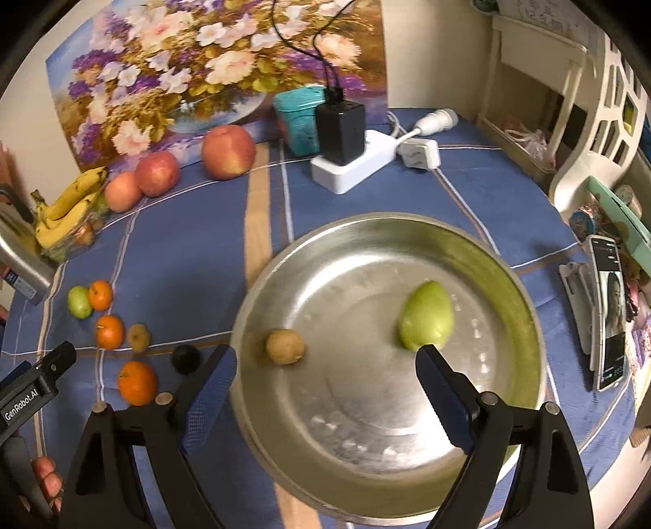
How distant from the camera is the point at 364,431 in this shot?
15.1 cm

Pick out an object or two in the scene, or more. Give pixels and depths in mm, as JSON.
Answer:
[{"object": "steel pan", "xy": [486, 291], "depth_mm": 184}]

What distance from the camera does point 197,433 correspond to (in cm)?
6.3

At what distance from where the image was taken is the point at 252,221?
0.827 feet

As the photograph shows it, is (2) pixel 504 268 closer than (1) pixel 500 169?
Yes

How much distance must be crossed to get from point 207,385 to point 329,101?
0.839 ft

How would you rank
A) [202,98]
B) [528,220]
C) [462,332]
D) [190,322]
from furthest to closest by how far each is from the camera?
1. [202,98]
2. [528,220]
3. [190,322]
4. [462,332]

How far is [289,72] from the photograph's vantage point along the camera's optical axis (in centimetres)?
27.7

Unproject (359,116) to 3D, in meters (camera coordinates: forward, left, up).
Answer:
(0.216, -0.037, 0.167)

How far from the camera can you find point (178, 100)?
0.867ft

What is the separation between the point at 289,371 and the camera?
17.6cm

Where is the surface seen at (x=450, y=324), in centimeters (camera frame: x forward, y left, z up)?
(15.7, -8.8, -3.1)

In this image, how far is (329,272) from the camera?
211 millimetres

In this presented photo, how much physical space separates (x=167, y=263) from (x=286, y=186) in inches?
6.57

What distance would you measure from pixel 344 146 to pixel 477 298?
0.196m

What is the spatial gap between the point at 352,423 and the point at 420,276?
0.134 metres

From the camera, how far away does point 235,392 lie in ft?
0.463

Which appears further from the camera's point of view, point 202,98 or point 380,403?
point 202,98
